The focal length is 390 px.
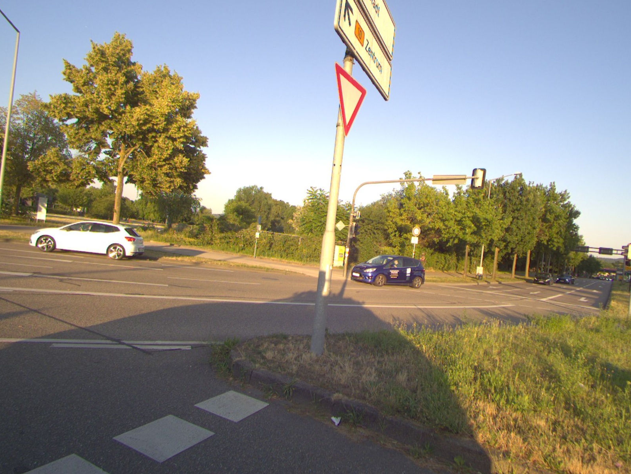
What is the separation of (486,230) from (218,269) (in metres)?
24.6

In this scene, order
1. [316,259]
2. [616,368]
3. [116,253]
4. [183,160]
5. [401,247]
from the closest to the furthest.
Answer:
[616,368], [116,253], [183,160], [316,259], [401,247]

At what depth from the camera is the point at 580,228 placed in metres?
52.0

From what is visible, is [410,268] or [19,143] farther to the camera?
[19,143]

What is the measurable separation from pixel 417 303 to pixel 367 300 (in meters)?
1.95

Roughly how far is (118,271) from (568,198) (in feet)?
195

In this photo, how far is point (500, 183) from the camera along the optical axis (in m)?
39.6

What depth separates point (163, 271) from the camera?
14629 millimetres

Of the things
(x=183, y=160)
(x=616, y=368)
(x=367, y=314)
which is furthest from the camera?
(x=183, y=160)

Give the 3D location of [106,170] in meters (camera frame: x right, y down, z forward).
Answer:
(-10.90, -3.36, 21.30)

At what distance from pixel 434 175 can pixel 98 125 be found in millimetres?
17124

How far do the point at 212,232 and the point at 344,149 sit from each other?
31147mm

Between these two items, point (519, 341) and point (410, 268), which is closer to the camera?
point (519, 341)

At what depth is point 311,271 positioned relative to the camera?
76.7 feet

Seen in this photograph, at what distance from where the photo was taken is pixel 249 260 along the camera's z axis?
2455 cm

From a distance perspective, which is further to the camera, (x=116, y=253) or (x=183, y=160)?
(x=183, y=160)

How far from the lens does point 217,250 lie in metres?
28.9

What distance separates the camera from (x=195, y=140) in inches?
905

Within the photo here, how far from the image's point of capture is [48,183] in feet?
66.6

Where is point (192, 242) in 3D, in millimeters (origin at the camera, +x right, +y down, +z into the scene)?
(-10075, 475, 32853)

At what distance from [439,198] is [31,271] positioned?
27670 mm

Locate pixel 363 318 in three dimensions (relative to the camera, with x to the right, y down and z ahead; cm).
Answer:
(112, 182, 888)

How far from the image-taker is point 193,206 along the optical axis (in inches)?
2041
